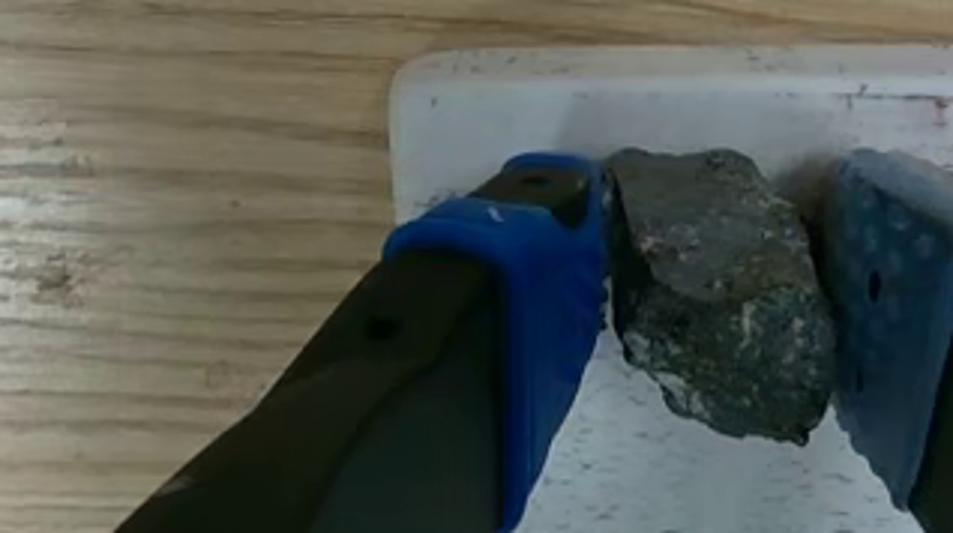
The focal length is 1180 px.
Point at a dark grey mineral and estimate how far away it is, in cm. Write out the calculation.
Location: (723, 318)
Edge pixels: (612, 298), (822, 293)
Size in pixels = √((822 − 612)² + (298 − 293)²) = 210 px
True size ≈ 2.2 cm
Distance = focal length × true size ÷ size in pixels = 1180 × 2.2 ÷ 210 = 12.4 cm
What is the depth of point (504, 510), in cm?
12.2
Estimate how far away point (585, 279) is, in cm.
12.6
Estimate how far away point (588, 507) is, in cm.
13.1
